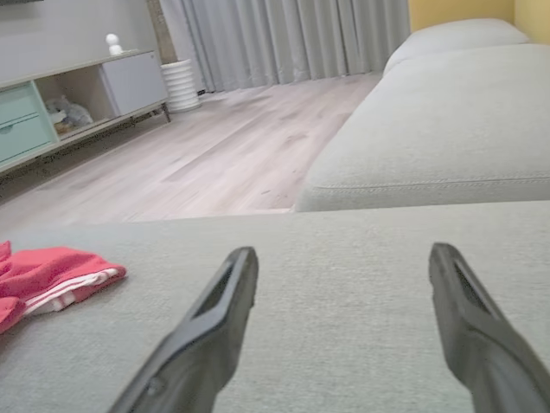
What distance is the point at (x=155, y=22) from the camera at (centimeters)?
I'd say 327.3 centimeters.
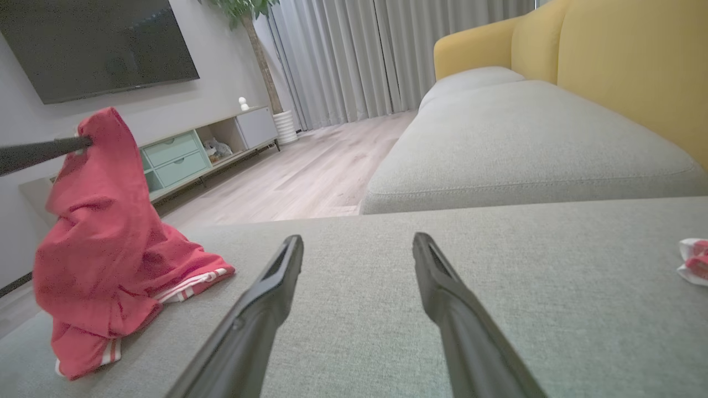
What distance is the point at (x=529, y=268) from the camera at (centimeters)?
I'd say 20.4 centimeters.
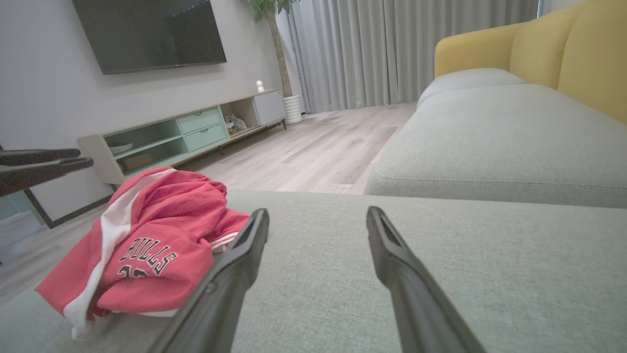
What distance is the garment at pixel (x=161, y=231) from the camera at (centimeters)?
I'd say 23.9 centimeters.
